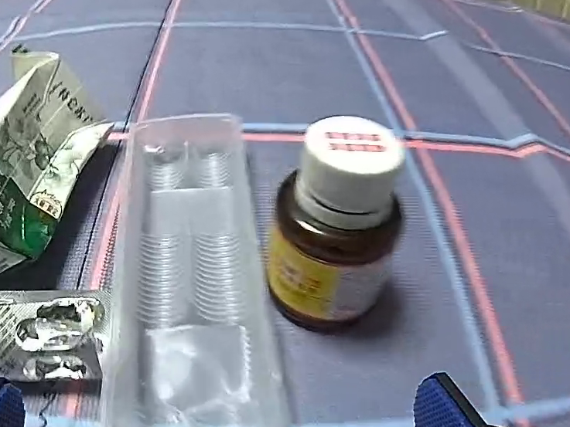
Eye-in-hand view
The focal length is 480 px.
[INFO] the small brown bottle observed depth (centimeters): 14.1
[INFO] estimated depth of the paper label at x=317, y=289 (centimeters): 15.3
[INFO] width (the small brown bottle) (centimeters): 4.0
